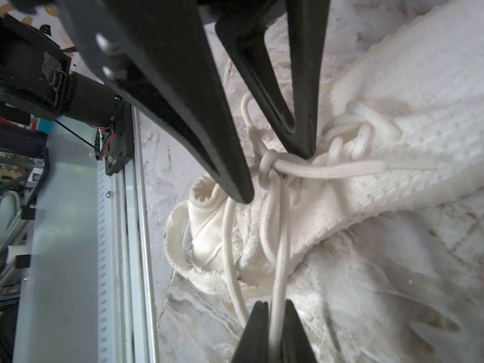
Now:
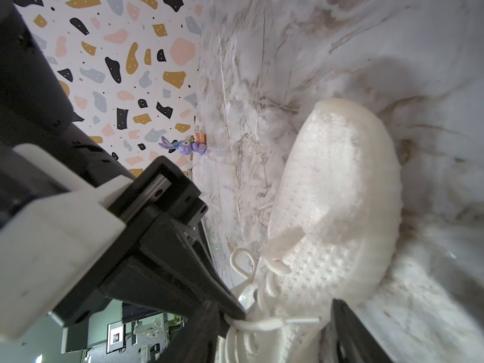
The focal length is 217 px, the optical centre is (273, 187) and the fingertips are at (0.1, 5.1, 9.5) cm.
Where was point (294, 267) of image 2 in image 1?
[412, 134]
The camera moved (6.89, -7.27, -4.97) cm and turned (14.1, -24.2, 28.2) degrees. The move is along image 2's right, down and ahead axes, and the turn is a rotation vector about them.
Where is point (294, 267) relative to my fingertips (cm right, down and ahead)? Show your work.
In image 1: (412, 134)
Lens distortion: small
Corrected for the turn = (412, 134) rotated by (-14.1, 24.2, -28.2) degrees = (521, 70)
Shift in x = 521 - 294 = 227 px
Pixels from centre = 521 - 273 = 248 px
Depth = (focal length · move right - pixels from centre · move ahead) / shift = (217 · 6.89 - 248 · (-4.97)) / 227 = (1495.13 - (-1232.56)) / 227 = 2727.69 / 227 = 12.0 cm
Right of the camera ≈ 1.1 cm
Down from the camera ≈ 4.1 cm
From the fingertips = (right, down, depth) - fingertips = (1.1, 4.1, 12.0) - (0.1, 5.1, 9.5) = (1.0, -1.0, 2.5) cm
Between the fingers? no
